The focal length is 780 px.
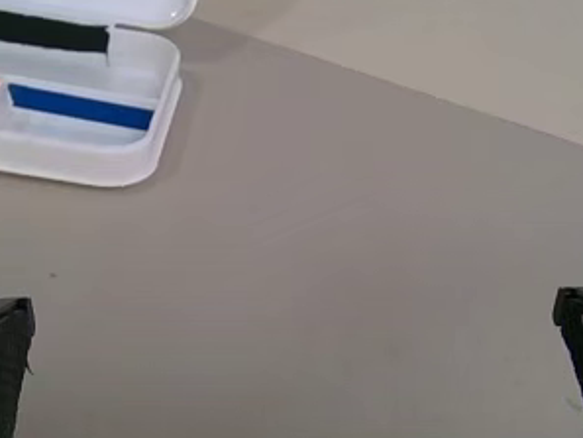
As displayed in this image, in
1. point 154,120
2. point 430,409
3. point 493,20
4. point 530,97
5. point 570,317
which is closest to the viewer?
point 570,317

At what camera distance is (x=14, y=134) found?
10.01 inches

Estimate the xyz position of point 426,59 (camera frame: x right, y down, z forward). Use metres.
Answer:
(0.063, -0.074, 0.371)

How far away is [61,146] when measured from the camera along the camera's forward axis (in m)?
0.255

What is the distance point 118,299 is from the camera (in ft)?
0.750

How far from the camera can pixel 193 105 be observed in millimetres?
313

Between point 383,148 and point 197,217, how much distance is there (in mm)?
87

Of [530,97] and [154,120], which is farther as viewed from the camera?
[530,97]

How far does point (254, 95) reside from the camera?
1.065 ft

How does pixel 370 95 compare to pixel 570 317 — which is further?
pixel 370 95

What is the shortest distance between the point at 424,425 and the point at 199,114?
0.155 meters

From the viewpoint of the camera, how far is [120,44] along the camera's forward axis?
1.034 feet

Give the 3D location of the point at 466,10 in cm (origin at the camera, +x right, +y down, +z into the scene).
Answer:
(9.1, -10.9, 41.7)

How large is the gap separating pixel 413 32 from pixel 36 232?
225mm

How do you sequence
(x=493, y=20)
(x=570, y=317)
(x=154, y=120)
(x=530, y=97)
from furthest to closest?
(x=493, y=20) > (x=530, y=97) > (x=154, y=120) > (x=570, y=317)

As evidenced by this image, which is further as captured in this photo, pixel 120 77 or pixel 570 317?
pixel 120 77

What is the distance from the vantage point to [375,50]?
0.371m

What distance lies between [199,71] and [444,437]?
0.191 m

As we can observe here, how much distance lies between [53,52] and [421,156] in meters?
0.156

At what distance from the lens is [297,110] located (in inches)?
12.59

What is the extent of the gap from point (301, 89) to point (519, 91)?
0.102m

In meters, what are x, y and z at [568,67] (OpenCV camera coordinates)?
(0.133, -0.072, 0.385)

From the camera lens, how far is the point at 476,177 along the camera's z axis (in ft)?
0.993
